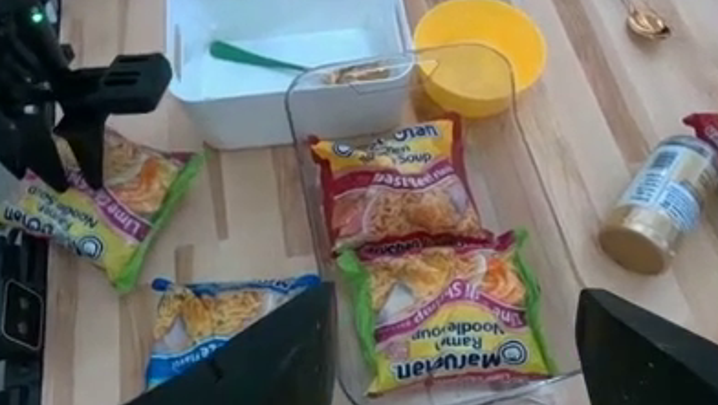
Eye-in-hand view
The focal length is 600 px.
The surface at (409, 251) appears at a camera distance of 44 cm.
Seen from the camera, the packet at (99, 222) lies at a depth of 47 cm.
The depth of the surface at (407, 120) is 54 cm.
The surface at (605, 50) appears at a camera distance of 58 cm.
In this photo, of the surface at (325, 394) and the surface at (500, 132), the one closer to the camera is the surface at (325, 394).
The distance from the camera to the surface at (129, 339) is 46 cm.
The Euclidean distance from the packet at (99, 222) to the surface at (407, 120) measures 27 cm.
Straight-line distance, the surface at (325, 394) to the surface at (123, 110): 37 cm.
